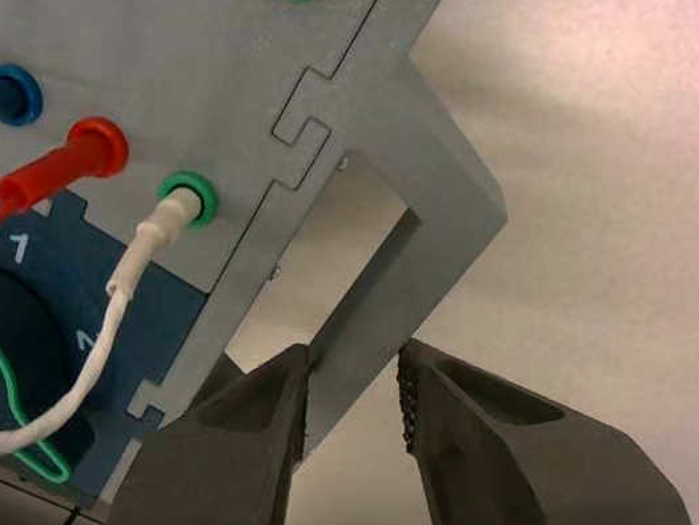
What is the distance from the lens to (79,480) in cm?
18.5

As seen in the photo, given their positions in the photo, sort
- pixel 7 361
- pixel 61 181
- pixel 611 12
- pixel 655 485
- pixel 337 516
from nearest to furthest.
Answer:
pixel 655 485
pixel 61 181
pixel 7 361
pixel 611 12
pixel 337 516

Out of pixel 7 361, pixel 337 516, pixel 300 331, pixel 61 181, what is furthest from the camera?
pixel 337 516

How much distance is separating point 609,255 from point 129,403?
17.5cm

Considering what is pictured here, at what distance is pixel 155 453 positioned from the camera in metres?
0.077

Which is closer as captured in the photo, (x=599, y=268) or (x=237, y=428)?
(x=237, y=428)

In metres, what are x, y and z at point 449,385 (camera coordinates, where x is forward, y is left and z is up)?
(0.107, -0.018, -0.023)

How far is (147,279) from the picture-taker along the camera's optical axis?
0.143m

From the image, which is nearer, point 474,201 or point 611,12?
point 474,201

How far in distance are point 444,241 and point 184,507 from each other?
0.256 feet

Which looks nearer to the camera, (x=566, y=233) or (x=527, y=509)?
(x=527, y=509)

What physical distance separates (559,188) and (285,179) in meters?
0.122

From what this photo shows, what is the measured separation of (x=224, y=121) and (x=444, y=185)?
0.049 metres

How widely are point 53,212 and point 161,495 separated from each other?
3.75 inches

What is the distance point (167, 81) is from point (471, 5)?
0.367ft

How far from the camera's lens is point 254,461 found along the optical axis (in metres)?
0.077

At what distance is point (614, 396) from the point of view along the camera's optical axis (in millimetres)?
242

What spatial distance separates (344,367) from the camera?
0.475ft

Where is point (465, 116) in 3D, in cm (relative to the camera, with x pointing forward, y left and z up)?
(20.1, -4.0, 5.1)

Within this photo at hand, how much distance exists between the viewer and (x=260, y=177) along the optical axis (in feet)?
0.411

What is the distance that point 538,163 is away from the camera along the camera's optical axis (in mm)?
204

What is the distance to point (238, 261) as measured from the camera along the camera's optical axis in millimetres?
137

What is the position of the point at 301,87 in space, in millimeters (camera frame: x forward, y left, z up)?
(115, 10, 36)
